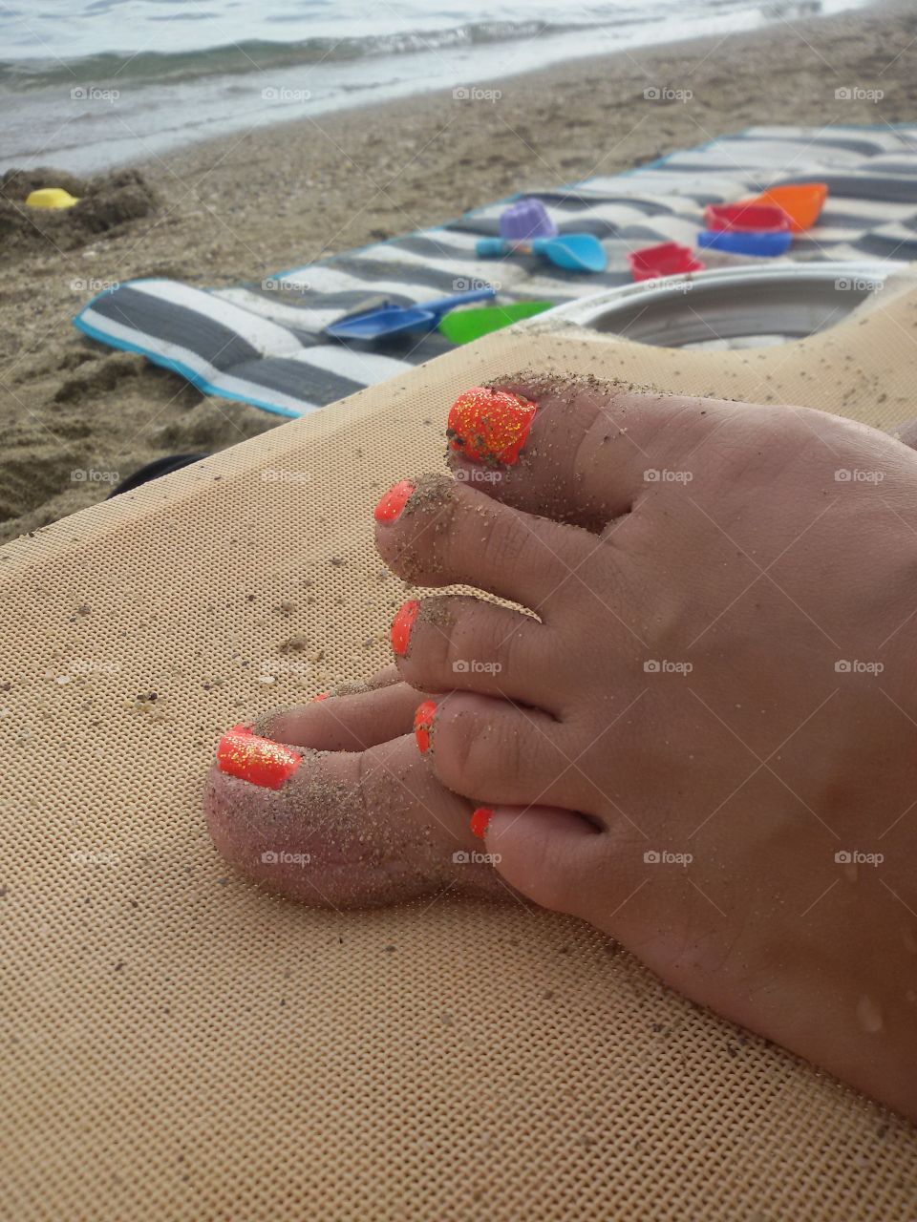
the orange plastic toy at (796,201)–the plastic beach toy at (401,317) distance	701 millimeters.
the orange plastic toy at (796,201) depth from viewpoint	2418 millimeters.
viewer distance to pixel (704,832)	1140 millimeters.
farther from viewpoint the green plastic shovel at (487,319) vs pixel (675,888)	The green plastic shovel at (487,319).
